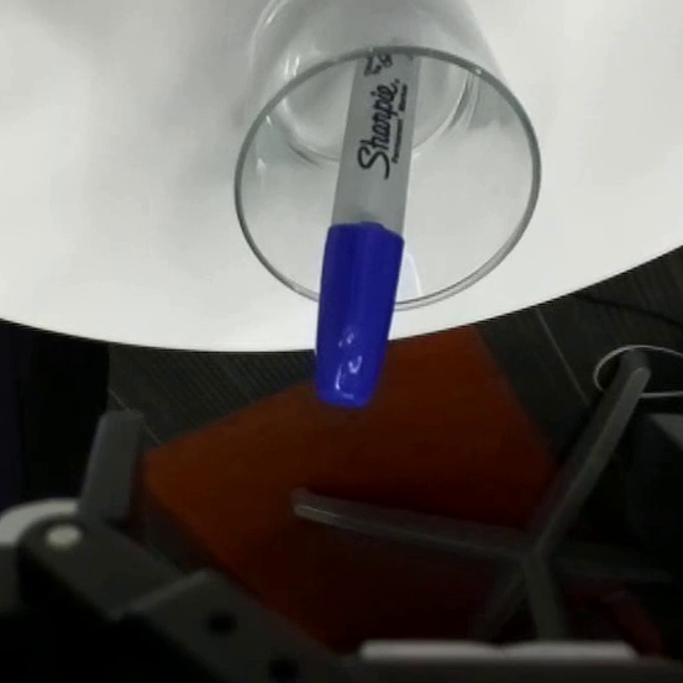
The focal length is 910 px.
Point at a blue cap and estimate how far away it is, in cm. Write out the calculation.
Position in the image: (364, 248)
Edges: (340, 406), (368, 223)
Apparent span = √((368 - 340)² + (406 - 223)²) = 185 px
True span ≈ 5.3 cm
Distance = focal length · true span / apparent span = 910 · 5.3 / 185 = 26.1 cm
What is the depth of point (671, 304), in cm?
127.7
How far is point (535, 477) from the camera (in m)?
1.503
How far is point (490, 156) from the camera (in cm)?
27.9
